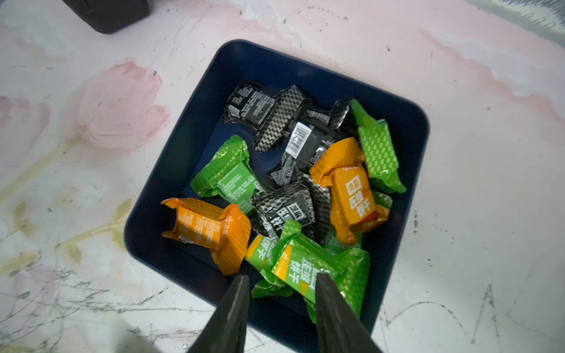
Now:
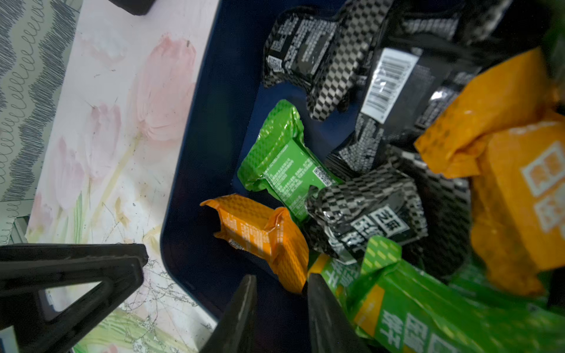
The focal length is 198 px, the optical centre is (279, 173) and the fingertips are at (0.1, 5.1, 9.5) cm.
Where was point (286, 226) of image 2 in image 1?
[233, 220]
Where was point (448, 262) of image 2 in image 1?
[323, 234]
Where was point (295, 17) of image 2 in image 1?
[251, 87]
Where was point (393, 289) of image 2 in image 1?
[296, 245]
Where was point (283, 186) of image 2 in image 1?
[232, 192]
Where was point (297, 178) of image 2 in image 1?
[243, 188]
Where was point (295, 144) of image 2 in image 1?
[244, 165]
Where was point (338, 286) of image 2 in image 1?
[265, 258]
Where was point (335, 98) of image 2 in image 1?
[271, 141]
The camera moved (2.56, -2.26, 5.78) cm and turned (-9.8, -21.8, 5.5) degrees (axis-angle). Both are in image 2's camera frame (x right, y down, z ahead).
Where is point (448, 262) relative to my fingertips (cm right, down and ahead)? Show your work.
In image 1: (323, 234)
Lens distortion: small
Corrected for the turn = (323, 234) rotated by (9.8, 21.8, -5.5) degrees = (416, 197)
Shift in y = 197 - 262 = -65 px
Pixels from centre = 197 - 173 = 24 px
Depth = (focal length * move down - pixels from centre * move ahead) / shift = (198 * (-2.26) - 24 * 5.78) / (-65) = (-447.48 - 138.72) / (-65) = -586.2 / (-65) = 9.0 cm
Right of the camera: about 7.7 cm
Down from the camera: about 3.8 cm
From the fingertips = (right, down, depth) - fingertips = (7.7, 3.8, 9.0) - (0.1, 5.1, 9.5) = (7.6, -1.3, -0.5) cm
Would closing now pinch that exact spot? no
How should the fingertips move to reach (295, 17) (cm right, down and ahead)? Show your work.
In image 1: (251, 87)
Lens distortion: small
Corrected for the turn = (251, 87) rotated by (9.8, 21.8, -5.5) degrees = (318, 41)
Shift in y = 41 - 17 = 24 px
Pixels from centre = 41 - 173 = -132 px
Depth = (focal length * move down - pixels from centre * move ahead) / shift = (198 * (-2.26) - (-132) * 5.78) / 24 = (-447.48 - (-762.96)) / 24 = 315.48 / 24 = 13.1 cm
Right of the camera: about 1.1 cm
Down from the camera: about -9.6 cm
From the fingertips = (right, down, depth) - fingertips = (1.1, -9.6, 13.1) - (0.1, 5.1, 9.5) = (1.0, -14.7, 3.6) cm
Would closing now pinch that exact spot? no
